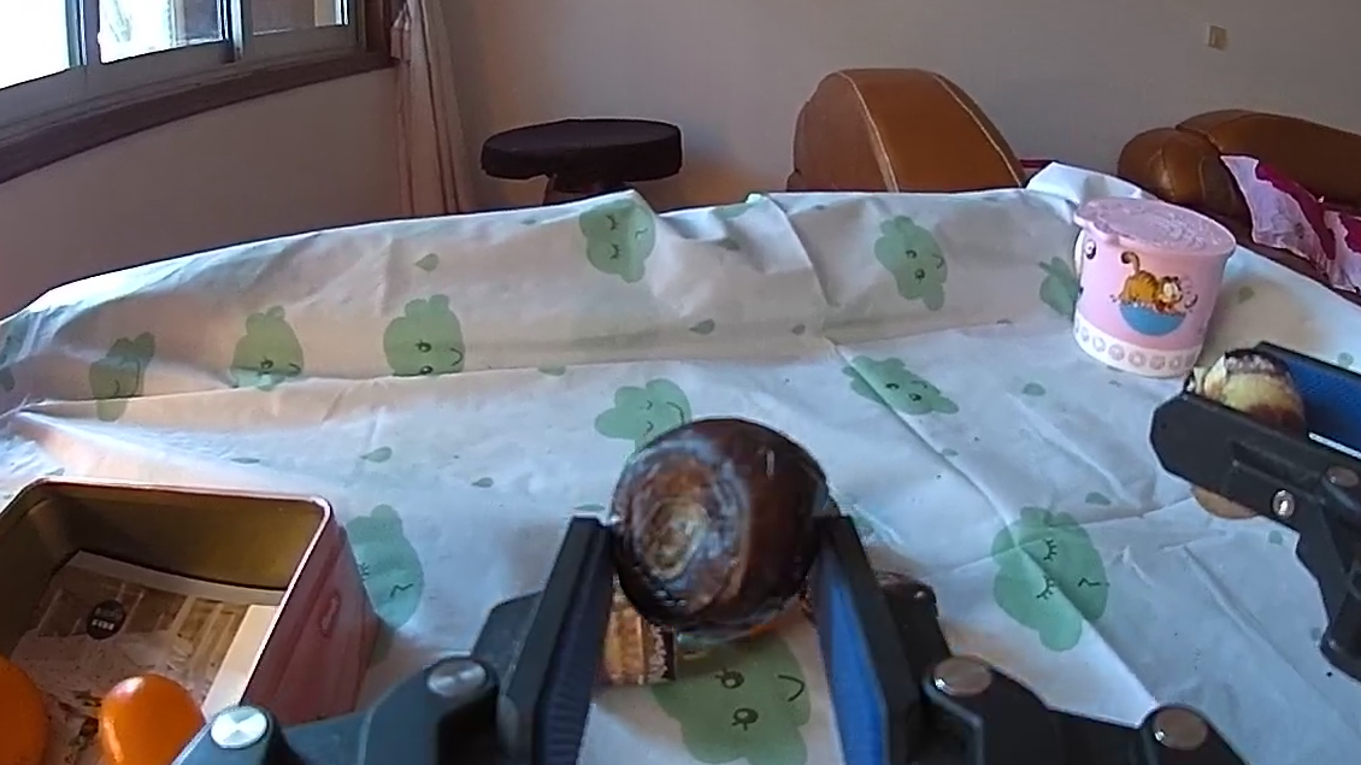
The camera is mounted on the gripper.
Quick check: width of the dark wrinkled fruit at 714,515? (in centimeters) 3.3 centimeters
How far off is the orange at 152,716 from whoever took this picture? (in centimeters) 13.4 centimeters
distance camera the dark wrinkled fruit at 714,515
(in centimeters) 10.8 centimeters
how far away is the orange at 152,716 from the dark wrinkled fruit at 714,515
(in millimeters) 166 millimeters
